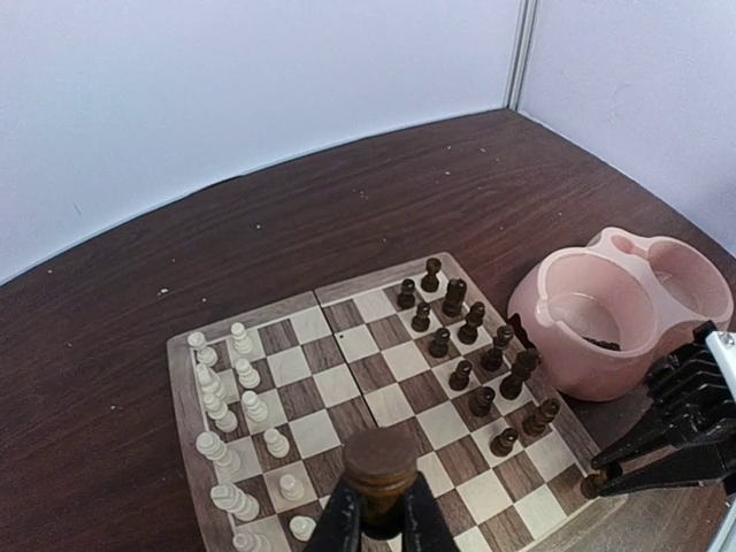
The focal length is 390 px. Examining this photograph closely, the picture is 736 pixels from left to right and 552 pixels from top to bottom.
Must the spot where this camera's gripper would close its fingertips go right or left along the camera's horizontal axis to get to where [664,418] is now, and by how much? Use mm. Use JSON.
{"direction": "right", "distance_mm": 101}

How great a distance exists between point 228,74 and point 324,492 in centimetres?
51.5

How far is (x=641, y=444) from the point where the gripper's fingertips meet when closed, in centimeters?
16.4

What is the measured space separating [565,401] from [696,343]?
0.604 feet

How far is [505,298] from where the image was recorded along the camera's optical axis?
1.262ft

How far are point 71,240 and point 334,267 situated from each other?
406 mm

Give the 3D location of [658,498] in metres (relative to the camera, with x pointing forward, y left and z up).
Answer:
(0.234, -0.236, -0.178)

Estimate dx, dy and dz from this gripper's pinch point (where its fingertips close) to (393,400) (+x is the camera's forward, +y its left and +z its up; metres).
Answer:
(0.187, -0.010, -0.031)

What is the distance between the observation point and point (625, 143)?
0.616m

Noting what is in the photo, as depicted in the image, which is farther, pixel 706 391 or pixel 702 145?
pixel 702 145

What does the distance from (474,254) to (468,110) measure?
0.481 m

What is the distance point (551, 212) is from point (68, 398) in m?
0.618

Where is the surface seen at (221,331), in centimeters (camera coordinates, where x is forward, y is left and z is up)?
(31.7, 13.7, -3.8)

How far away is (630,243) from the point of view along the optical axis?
1.239ft

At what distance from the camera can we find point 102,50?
12.99 inches

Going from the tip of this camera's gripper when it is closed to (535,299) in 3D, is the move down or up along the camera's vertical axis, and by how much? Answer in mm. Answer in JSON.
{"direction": "up", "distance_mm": 42}

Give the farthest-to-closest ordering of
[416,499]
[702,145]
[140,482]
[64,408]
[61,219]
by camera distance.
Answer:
[702,145] > [61,219] > [64,408] > [140,482] > [416,499]

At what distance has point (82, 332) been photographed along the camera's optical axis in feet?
1.102

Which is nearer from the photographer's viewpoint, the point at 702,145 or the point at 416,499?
the point at 416,499

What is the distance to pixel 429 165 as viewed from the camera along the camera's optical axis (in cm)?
56.5

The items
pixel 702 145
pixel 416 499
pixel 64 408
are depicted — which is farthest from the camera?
pixel 702 145

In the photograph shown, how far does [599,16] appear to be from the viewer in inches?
20.81

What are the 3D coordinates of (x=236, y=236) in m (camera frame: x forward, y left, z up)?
(0.442, 0.171, 0.062)

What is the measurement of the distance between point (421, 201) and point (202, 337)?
0.328 meters

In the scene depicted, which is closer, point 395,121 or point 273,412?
point 273,412

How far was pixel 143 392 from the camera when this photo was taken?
29.6cm

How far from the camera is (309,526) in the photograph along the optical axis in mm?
208
